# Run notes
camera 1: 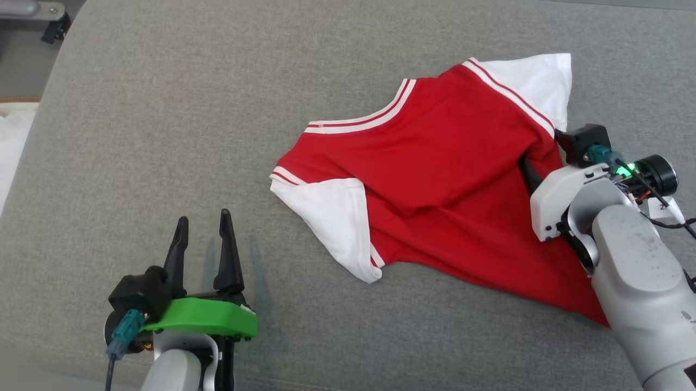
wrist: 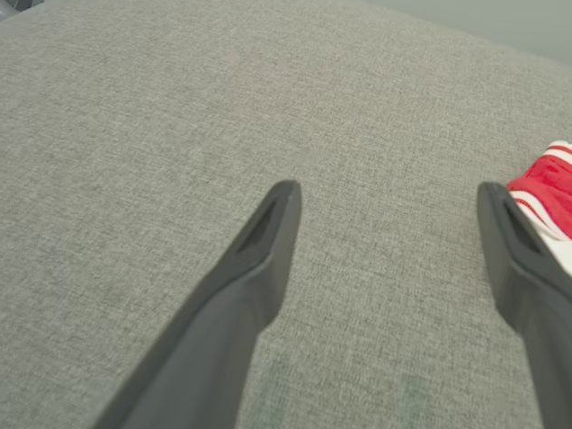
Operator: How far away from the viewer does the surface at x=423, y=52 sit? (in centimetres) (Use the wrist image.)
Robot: 30.4 centimetres
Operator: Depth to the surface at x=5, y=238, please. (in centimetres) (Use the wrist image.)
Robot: 18.6 centimetres
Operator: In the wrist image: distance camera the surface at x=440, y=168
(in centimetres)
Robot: 21.6 centimetres
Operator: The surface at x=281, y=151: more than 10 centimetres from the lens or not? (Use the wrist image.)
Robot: Yep
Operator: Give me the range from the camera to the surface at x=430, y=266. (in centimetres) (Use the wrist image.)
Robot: 17.9 centimetres
